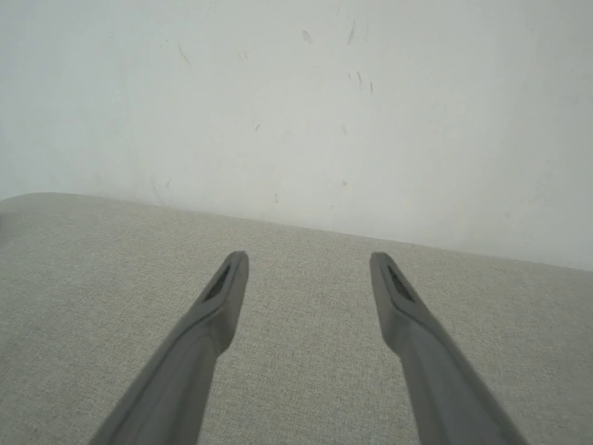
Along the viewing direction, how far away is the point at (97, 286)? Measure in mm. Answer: 321
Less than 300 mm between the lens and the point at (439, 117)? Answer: No.
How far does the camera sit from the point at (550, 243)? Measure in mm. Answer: 470
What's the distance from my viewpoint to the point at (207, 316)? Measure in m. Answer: 0.081
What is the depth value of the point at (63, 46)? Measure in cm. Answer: 53.1
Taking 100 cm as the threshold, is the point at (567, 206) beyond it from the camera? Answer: No.
